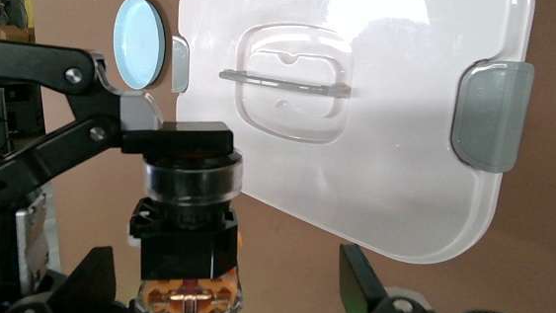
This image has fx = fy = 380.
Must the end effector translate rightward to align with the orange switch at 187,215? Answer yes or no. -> No.
